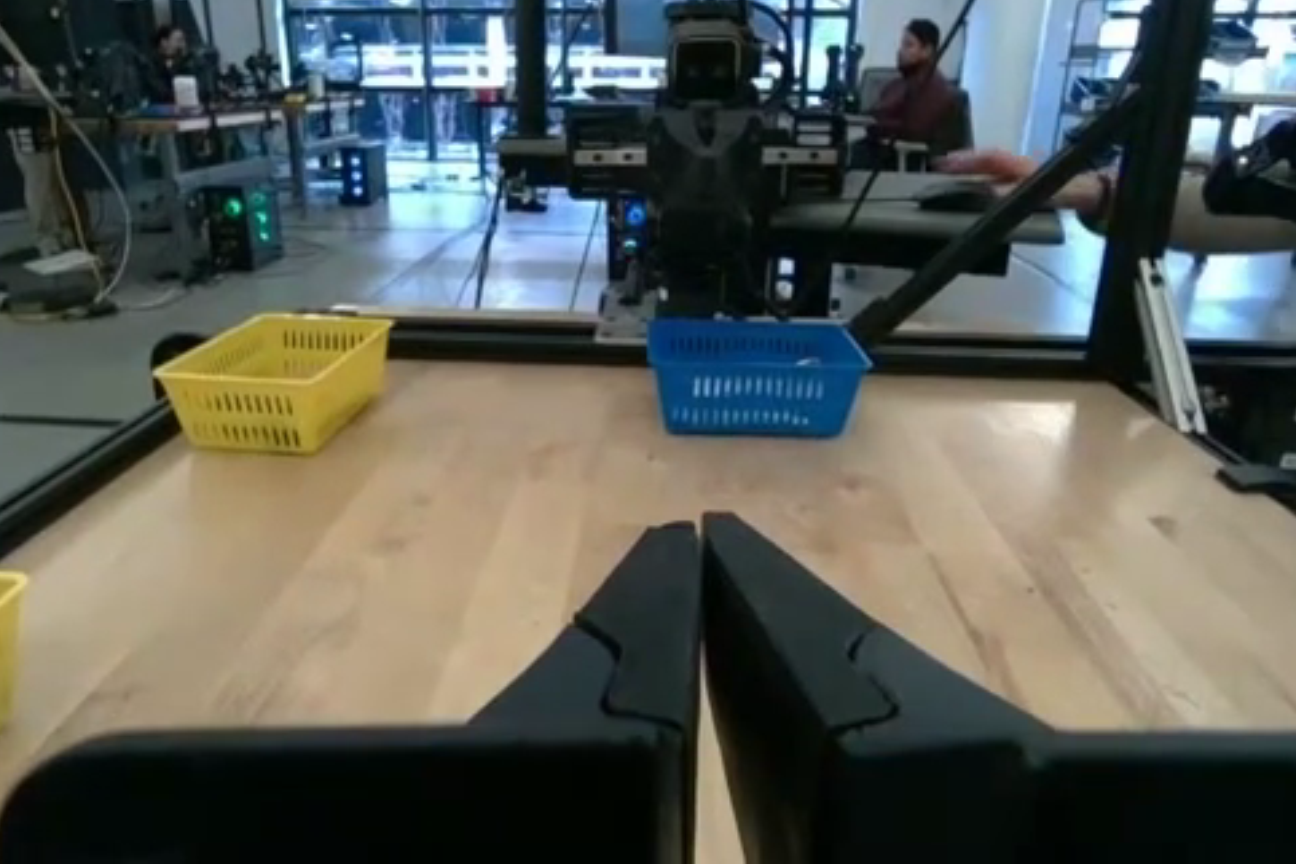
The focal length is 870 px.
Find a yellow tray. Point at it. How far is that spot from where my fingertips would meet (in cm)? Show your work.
Where the fingertips would meet: at (691, 543), depth: about 11.0 cm
Yellow tray: at (266, 390), depth: about 55.3 cm
Ahead = object depth - fingertip depth = 55.3 - 11.0 = 44.3 cm
Right of the fingertips: about -22.9 cm
Down from the fingertips: about -2.0 cm
Total distance = sqrt(ahead^2 + right^2 + down^2) = sqrt(44.3^2 + (-22.9)^2 + (-2.0)^2) = 49.9 cm
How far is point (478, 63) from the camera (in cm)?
422.0
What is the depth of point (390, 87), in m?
4.259
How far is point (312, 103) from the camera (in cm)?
410.1
